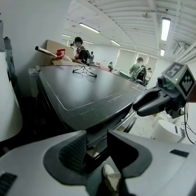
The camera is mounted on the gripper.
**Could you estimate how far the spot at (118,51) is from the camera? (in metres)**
4.889 metres.

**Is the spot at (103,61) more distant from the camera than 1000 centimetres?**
No.

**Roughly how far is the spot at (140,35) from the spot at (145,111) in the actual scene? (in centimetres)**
424.6 centimetres.

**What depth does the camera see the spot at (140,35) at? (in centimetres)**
250.6 centimetres.

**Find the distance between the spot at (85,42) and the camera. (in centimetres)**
506.9 centimetres.

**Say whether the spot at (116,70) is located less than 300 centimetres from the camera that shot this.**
No.

